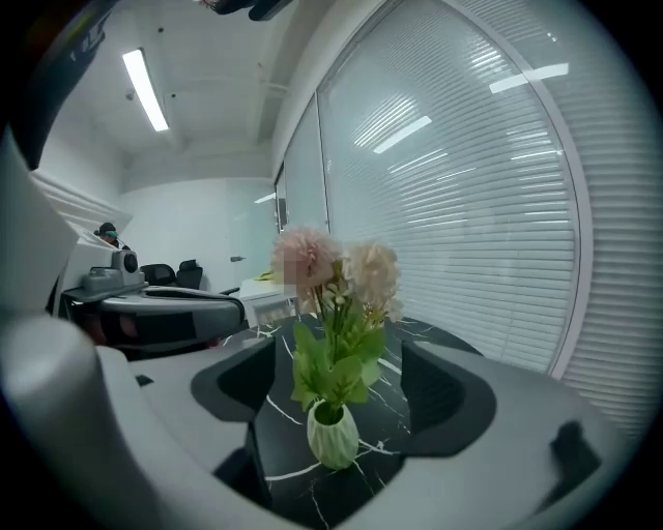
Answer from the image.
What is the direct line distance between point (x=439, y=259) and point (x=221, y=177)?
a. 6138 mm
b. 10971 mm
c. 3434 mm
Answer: c
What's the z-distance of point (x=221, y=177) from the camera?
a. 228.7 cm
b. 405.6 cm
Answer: a
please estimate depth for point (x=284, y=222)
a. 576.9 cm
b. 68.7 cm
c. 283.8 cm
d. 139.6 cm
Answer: c
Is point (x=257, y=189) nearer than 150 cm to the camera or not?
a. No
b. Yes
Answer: a
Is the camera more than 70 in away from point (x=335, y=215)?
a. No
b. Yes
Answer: a
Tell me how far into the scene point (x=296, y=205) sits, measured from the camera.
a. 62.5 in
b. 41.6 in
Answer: a
